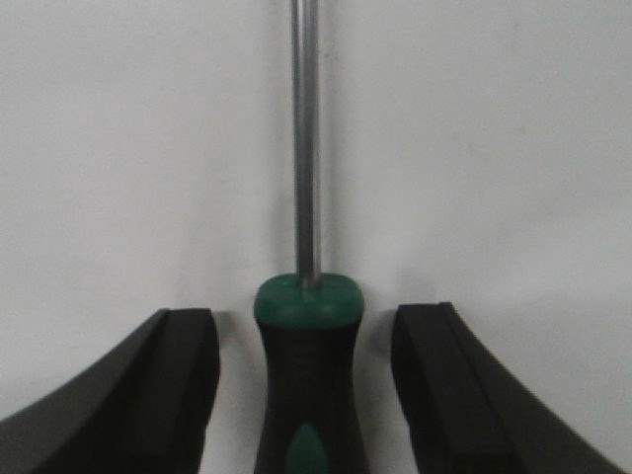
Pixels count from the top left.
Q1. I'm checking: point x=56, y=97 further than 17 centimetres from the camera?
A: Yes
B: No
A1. B: No

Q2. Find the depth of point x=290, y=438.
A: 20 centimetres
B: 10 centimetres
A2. B: 10 centimetres

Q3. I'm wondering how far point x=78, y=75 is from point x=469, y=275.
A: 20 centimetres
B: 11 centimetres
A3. B: 11 centimetres

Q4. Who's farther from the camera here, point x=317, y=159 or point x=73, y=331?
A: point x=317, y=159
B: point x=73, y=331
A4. B: point x=73, y=331

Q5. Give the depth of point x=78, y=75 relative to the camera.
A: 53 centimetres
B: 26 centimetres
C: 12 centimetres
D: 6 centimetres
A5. C: 12 centimetres

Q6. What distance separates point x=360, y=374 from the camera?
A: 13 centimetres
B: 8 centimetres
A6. A: 13 centimetres

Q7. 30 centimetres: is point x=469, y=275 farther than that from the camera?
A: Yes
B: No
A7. B: No

